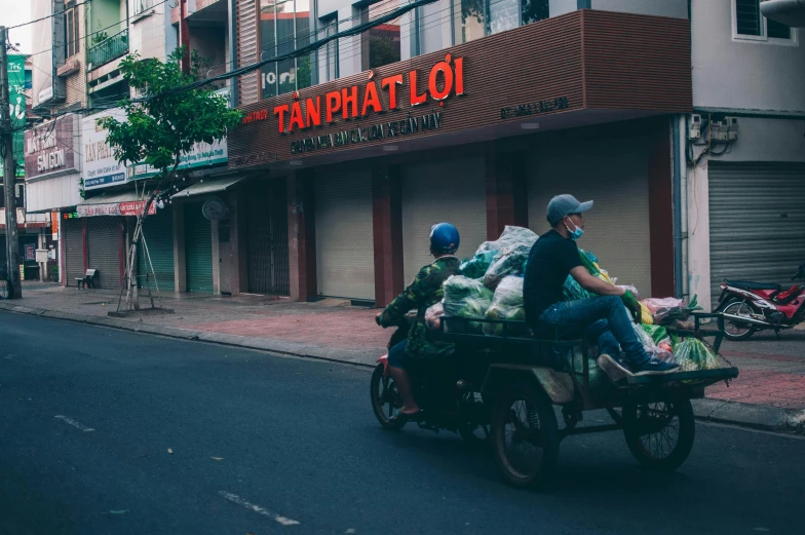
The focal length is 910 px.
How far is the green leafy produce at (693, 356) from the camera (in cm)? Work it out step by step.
Opposite edges: (673, 355), (715, 355)
True span ≈ 25.7 cm
Apparent span = 715 − 673 = 42 px
Distance = focal length × true span / apparent span = 910 × 25.7 / 42 = 556.8 cm
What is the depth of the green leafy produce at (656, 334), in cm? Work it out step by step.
Opposite edges: (642, 324), (659, 343)
True span ≈ 15.9 cm
Apparent span = √((659 − 642)² + (343 − 324)²) = 25 px
Distance = focal length × true span / apparent span = 910 × 15.9 / 25 = 578.8 cm
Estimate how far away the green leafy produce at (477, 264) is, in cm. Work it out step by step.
Opposite edges: (458, 273), (496, 251)
True span ≈ 32.3 cm
Apparent span = √((496 − 458)² + (273 − 251)²) = 44 px
Distance = focal length × true span / apparent span = 910 × 32.3 / 44 = 668.0 cm
